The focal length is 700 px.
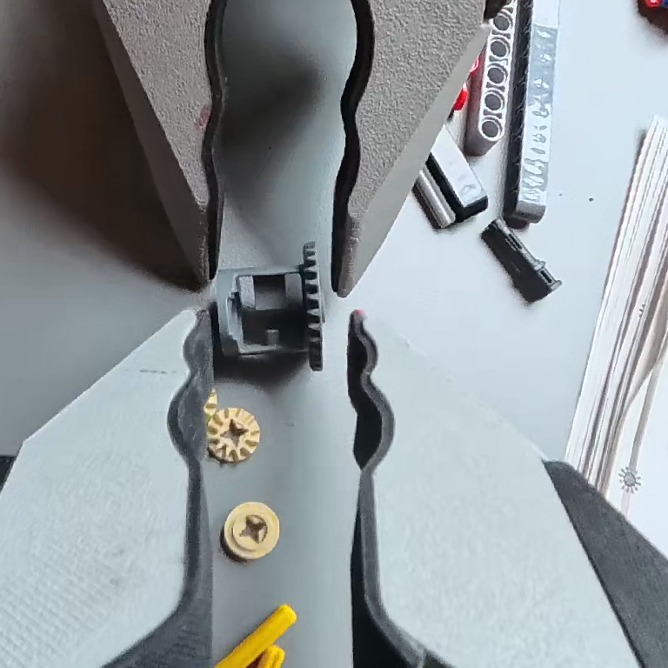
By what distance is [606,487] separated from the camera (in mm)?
175

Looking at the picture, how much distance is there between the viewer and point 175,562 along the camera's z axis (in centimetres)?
7.6

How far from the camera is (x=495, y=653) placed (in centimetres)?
6.9

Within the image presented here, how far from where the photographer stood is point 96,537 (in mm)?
78

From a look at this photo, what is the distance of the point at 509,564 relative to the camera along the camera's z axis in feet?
0.26

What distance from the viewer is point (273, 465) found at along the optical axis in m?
0.16

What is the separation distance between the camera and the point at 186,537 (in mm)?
79

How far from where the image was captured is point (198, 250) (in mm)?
158

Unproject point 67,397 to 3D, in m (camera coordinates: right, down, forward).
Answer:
(-0.062, 0.016, 0.156)

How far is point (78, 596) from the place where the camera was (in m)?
0.07
